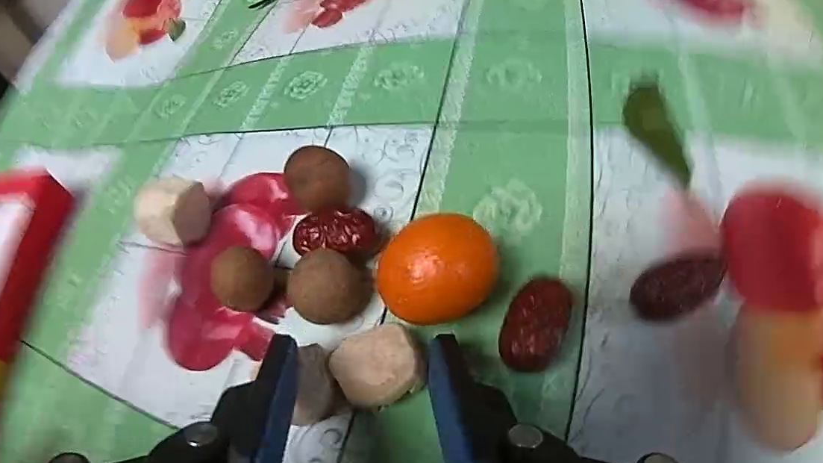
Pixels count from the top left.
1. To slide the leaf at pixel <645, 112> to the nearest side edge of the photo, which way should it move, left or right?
right
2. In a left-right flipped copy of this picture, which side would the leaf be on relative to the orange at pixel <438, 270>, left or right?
left
